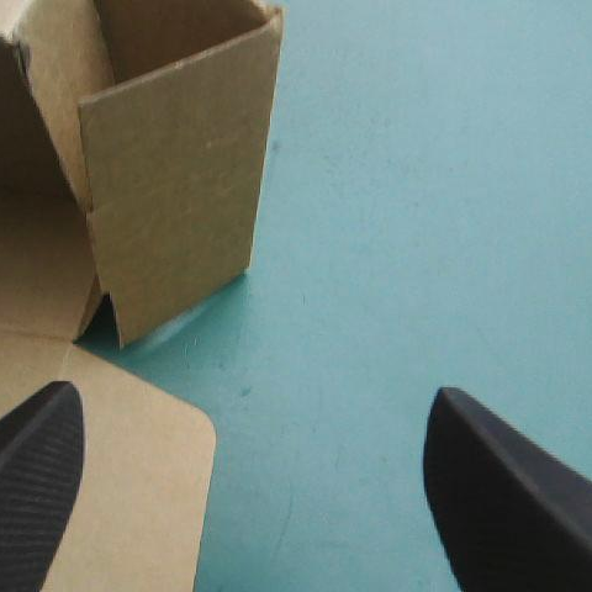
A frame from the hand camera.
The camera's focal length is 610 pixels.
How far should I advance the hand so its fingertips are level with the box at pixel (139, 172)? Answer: Approximately 153 mm.
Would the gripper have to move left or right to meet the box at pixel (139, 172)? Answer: Left.
